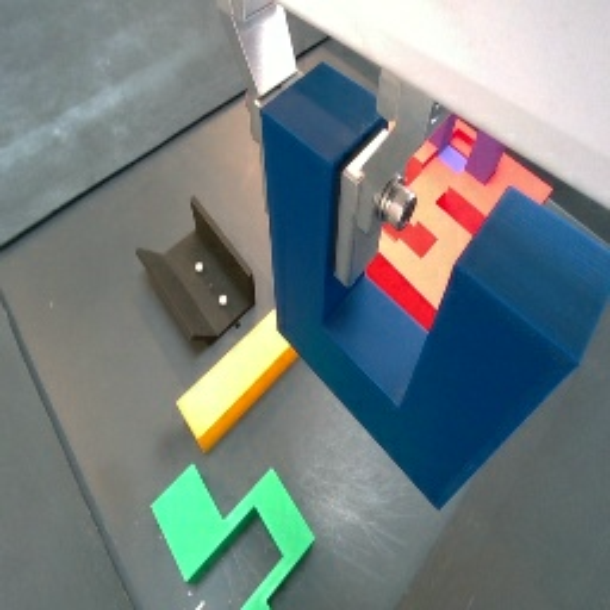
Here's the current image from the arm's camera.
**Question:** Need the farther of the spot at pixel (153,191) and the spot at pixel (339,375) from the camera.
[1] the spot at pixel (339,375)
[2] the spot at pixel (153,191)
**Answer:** 2

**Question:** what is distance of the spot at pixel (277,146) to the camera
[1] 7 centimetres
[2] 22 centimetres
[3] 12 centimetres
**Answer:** 3

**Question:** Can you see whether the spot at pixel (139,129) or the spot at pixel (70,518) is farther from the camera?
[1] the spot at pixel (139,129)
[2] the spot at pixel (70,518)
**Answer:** 1

